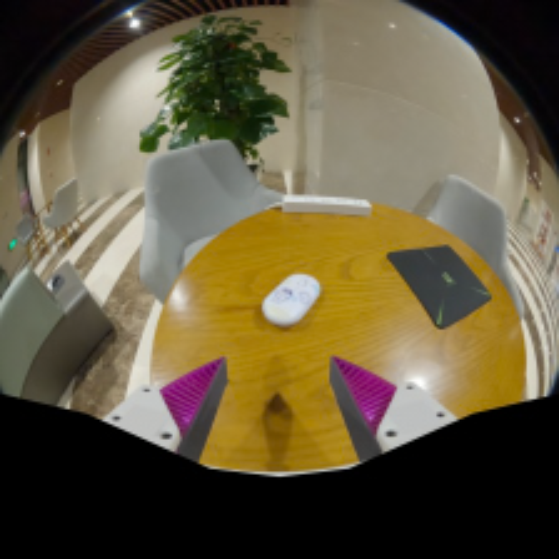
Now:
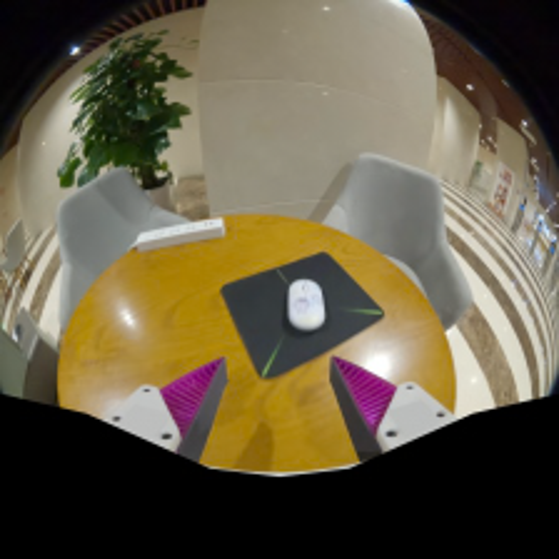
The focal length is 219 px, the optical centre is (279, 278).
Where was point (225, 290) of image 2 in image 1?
[391, 257]
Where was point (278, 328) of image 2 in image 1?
[437, 291]
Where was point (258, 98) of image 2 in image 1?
[374, 107]
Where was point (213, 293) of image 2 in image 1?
[379, 257]
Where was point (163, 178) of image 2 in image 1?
[252, 165]
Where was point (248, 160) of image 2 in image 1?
[360, 161]
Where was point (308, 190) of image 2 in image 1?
[404, 200]
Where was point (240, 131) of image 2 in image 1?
[358, 132]
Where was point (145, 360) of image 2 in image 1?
[328, 304]
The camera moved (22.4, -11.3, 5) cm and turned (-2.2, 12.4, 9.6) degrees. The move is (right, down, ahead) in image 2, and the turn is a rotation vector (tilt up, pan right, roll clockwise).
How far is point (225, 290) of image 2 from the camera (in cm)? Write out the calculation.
Same point in image 1: (391, 257)
Lens distortion: too large to triangulate
Depth ≈ 39.5 cm
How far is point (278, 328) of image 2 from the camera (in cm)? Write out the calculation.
Same point in image 1: (437, 291)
Lens distortion: too large to triangulate
Depth ≈ 34.6 cm
